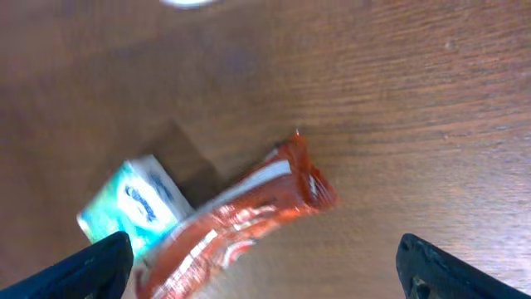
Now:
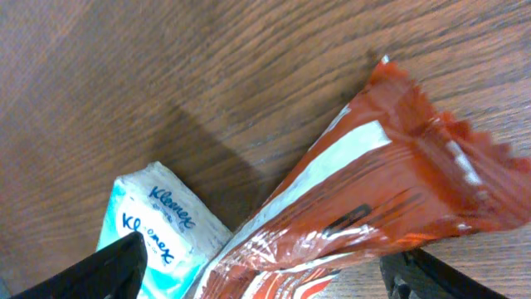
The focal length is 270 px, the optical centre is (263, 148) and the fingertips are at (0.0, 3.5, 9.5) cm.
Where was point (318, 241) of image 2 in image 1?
[250, 212]
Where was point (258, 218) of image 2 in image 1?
[218, 199]
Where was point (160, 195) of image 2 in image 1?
[155, 177]
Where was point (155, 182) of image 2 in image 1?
[150, 168]
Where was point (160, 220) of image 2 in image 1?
[153, 192]
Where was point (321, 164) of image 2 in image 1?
[259, 176]
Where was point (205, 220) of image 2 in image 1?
[179, 197]
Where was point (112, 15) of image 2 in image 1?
[143, 55]
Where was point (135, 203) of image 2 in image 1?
[137, 179]
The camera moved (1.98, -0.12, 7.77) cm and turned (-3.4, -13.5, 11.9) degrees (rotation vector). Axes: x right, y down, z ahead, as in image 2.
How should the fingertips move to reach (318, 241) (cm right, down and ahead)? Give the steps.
Same point in image 1: (250, 212)
Lens distortion: small
Without the rotation = (250, 212) rotated by (3.4, 13.5, -11.9) degrees = (326, 191)
Parallax in y = 191 − 241 = -50 px
Pixels from centre = 191 − 148 = 43 px
Depth = (focal length × move down − pixels from centre × move ahead) ÷ parallax = (270 × (-0.12) − 43 × 7.77) ÷ (-50) = (-32.4 − 334.11) ÷ (-50) = -366.51 ÷ (-50) = 7.3 cm
Right of the camera = (x − centre x) × depth ÷ focal length = (318 − 263) × 7.3 ÷ 270 = 1.5 cm
Down from the camera = (y − centre y) × depth ÷ focal length = (241 − 148) × 7.3 ÷ 270 = 2.5 cm
Offset = (right, down, depth) − fingertips = (1.5, 2.5, 7.3) − (0.0, 3.5, 9.5) = (1.5, -1.0, -2.2) cm
Between the fingers? maybe
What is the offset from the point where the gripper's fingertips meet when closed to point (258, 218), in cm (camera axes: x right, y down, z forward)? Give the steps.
Same point in image 1: (218, 199)
Lens distortion: small
Without the rotation = (218, 199) rotated by (3.4, 13.5, -11.9) degrees = (291, 184)
Parallax in y = 184 − 218 = -34 px
Pixels from centre = 184 − 148 = 36 px
Depth = (focal length × move down − pixels from centre × move ahead) ÷ parallax = (270 × (-0.12) − 36 × 7.77) ÷ (-34) = (-32.4 − 279.72) ÷ (-34) = -312.12 ÷ (-34) = 9.2 cm
Right of the camera = (x − centre x) × depth ÷ focal length = (258 − 263) × 9.2 ÷ 270 = -0.2 cm
Down from the camera = (y − centre y) × depth ÷ focal length = (218 − 148) × 9.2 ÷ 270 = 2.4 cm
Offset = (right, down, depth) − fingertips = (-0.2, 2.4, 9.2) − (0.0, 3.5, 9.5) = (-0.2, -1.1, -0.3) cm
Between the fingers? maybe
